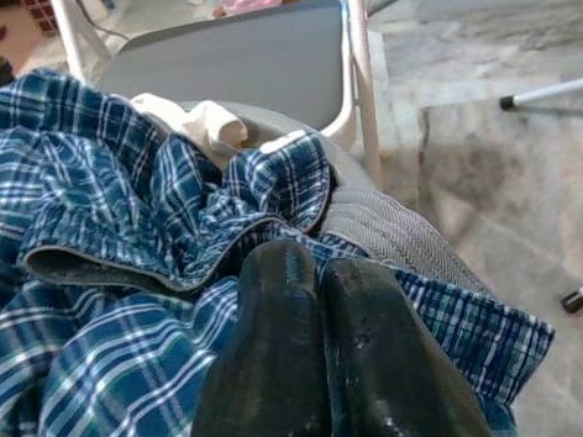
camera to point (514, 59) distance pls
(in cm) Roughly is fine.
121 cm

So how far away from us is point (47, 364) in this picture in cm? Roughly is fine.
14 cm

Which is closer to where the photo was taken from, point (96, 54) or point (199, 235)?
point (199, 235)

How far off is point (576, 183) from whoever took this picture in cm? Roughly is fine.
94 cm

